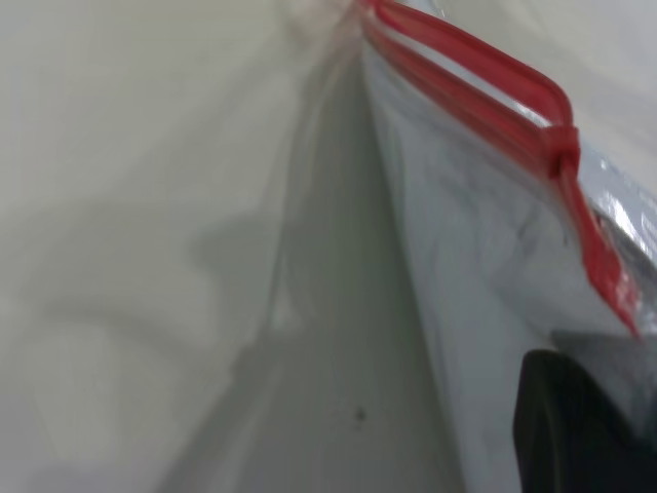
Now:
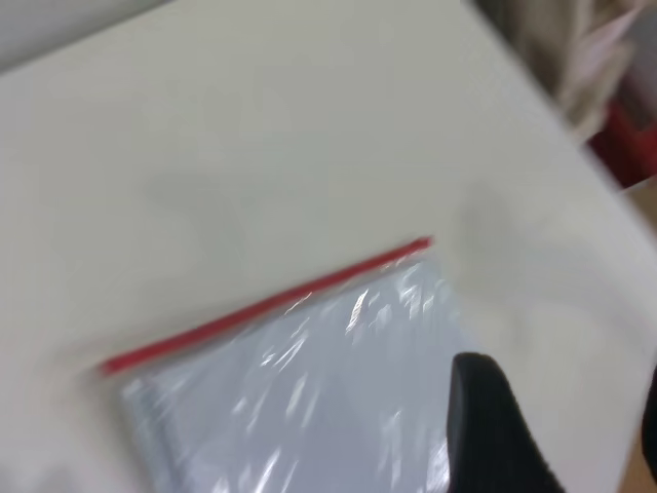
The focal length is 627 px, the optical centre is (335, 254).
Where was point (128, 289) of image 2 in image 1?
[113, 142]
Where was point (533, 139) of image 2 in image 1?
out of view
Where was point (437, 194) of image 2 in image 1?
out of view
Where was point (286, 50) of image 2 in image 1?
out of view
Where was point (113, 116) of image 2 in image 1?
out of view
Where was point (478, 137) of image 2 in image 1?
out of view
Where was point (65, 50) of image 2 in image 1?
out of view
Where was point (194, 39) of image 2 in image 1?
out of view
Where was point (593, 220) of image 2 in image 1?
out of view
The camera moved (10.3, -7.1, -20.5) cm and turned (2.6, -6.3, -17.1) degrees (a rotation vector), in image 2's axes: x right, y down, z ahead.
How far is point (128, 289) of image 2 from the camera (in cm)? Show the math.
Same point in image 1: (113, 142)
Lens distortion: small
Without the rotation = (113, 142) rotated by (-2.6, 6.3, 17.1) degrees = (225, 126)
Shift in y = 126 - 289 = -163 px
Pixels from centre = 126 - 254 = -128 px
Depth = (focal length * move down - pixels from centre * move ahead) / shift = (627 * (-7.1) - (-128) * (-20.5)) / (-163) = (-4451.7 - 2624) / (-163) = -7075.7 / (-163) = 43.4 cm
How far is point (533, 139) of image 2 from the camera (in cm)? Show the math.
Same point in image 1: out of view, so can't triangulate
Estimated depth: about 73.3 cm
